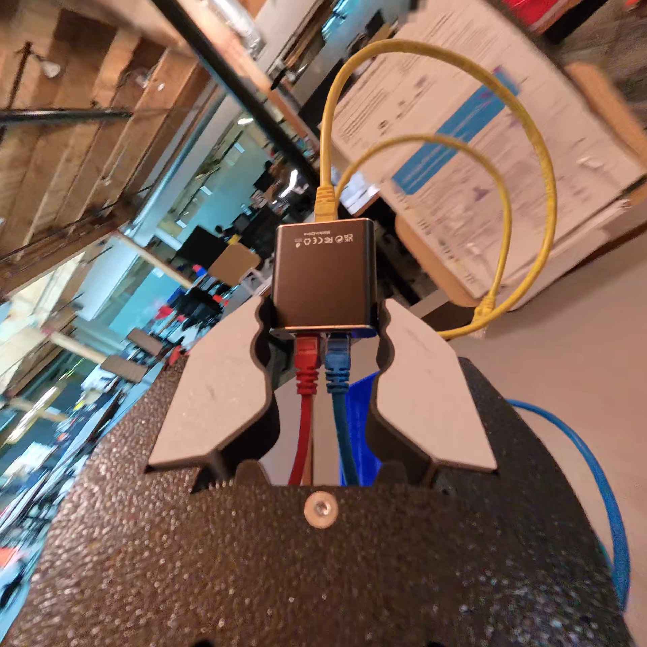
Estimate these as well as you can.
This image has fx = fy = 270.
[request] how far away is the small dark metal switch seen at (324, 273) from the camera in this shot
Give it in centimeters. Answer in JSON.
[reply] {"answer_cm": 13.1}
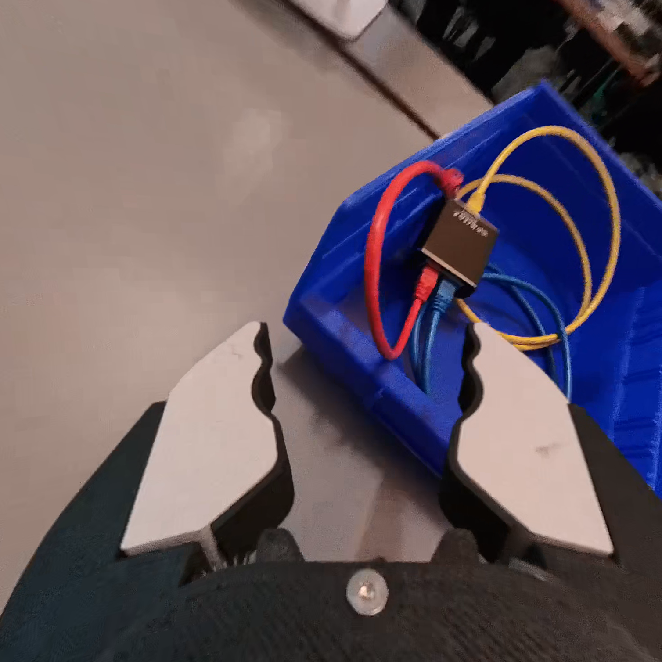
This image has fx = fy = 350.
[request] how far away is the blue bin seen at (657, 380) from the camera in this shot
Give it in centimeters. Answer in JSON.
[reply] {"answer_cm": 21.4}
